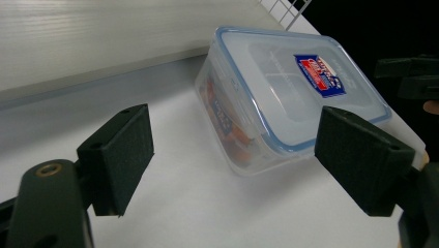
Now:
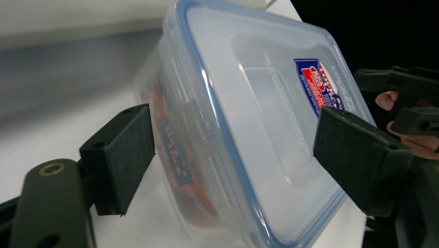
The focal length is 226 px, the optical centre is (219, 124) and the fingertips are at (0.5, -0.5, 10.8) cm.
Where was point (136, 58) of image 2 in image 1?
[195, 70]
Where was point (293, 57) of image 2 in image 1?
[293, 53]
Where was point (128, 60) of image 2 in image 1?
[191, 72]
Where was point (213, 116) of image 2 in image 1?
[238, 81]
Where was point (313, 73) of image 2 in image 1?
[311, 63]
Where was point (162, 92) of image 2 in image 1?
[211, 82]
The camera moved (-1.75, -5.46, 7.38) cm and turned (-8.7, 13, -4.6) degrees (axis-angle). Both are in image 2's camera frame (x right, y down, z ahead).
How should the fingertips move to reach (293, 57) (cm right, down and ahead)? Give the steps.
Match in image 1: (293, 53)
Lens distortion: small
Corrected for the turn = (293, 53) rotated by (8.7, -13, 4.6) degrees = (249, 22)
Parallax in x = 249 − 293 = -44 px
Pixels from centre = 249 − 219 = 30 px
Depth = (focal length × move right − pixels from centre × move ahead) ÷ parallax = (226 × (-1.75) − 30 × 7.38) ÷ (-44) = (-395.5 − 221.4) ÷ (-44) = -616.9 ÷ (-44) = 14.0 cm
Right of the camera = (x − centre x) × depth ÷ focal length = (293 − 219) × 14.0 ÷ 226 = 4.6 cm
Down from the camera = (y − centre y) × depth ÷ focal length = (57 − 124) × 14.0 ÷ 226 = -4.2 cm
From the fingertips = (right, down, depth) − fingertips = (4.6, -4.2, 14.0) − (0.5, -0.5, 10.8) = (4.1, -3.7, 3.2) cm
Between the fingers? no
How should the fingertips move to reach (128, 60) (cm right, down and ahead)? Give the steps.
Match in image 1: (191, 72)
Lens distortion: small
Corrected for the turn = (191, 72) rotated by (8.7, -13, 4.6) degrees = (140, 25)
Parallax in y = 25 − 60 = -35 px
Pixels from centre = 25 − 124 = -99 px
Depth = (focal length × move down − pixels from centre × move ahead) ÷ parallax = (226 × (-5.46) − (-99) × 7.38) ÷ (-35) = (-1233.96 − (-730.62)) ÷ (-35) = -503.34 ÷ (-35) = 14.4 cm
Right of the camera = (x − centre x) × depth ÷ focal length = (128 − 219) × 14.4 ÷ 226 = -5.8 cm
Down from the camera = (y − centre y) × depth ÷ focal length = (60 − 124) × 14.4 ÷ 226 = -4.1 cm
From the fingertips = (right, down, depth) − fingertips = (-5.8, -4.1, 14.4) − (0.5, -0.5, 10.8) = (-6.3, -3.6, 3.6) cm
Between the fingers? no
